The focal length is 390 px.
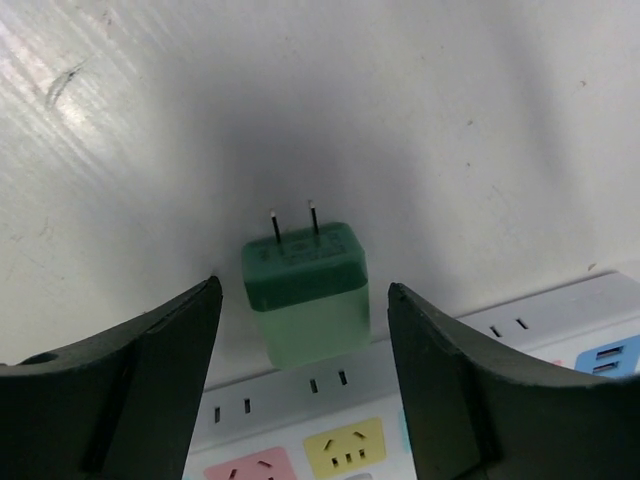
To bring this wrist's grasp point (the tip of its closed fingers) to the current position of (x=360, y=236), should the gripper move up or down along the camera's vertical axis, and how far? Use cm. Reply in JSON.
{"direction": "up", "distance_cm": 2.0}

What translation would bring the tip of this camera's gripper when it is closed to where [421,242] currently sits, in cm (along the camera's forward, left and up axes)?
(1.2, -4.8, 1.8)

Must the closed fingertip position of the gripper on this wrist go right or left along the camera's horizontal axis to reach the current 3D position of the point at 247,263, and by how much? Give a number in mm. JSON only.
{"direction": "left", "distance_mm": 18}

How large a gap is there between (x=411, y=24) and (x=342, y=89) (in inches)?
1.12

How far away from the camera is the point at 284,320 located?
0.133m

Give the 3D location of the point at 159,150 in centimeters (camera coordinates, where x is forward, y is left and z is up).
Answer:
(12.4, 5.1, 2.9)

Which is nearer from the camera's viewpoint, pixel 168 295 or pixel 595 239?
pixel 168 295

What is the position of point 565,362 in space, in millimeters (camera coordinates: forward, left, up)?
(171, -109, -53)

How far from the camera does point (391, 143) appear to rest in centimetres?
13.8

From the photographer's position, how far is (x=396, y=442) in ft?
0.575

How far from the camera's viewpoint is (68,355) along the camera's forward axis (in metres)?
0.077

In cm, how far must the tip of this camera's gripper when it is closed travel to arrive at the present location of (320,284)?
2.2

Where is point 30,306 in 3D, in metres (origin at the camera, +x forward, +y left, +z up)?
(0.141, 0.105, -0.023)

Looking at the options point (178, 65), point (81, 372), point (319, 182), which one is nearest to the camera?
point (81, 372)

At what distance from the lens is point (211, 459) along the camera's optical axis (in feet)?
0.510

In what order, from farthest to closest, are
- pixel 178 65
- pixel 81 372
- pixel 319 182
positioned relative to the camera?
pixel 319 182 > pixel 178 65 > pixel 81 372

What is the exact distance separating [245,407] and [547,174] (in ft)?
0.517

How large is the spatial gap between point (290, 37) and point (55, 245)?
10.3 cm

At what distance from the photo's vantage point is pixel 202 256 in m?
0.145

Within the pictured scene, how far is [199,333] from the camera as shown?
0.411 feet

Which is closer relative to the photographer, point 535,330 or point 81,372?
point 81,372

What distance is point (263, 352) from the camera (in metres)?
0.173

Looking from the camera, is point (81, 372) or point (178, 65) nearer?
point (81, 372)

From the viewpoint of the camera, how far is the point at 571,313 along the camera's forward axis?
0.174 m

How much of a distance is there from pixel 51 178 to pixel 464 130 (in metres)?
0.139

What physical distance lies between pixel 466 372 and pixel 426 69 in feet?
0.325

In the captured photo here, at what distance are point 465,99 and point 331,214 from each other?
0.203ft
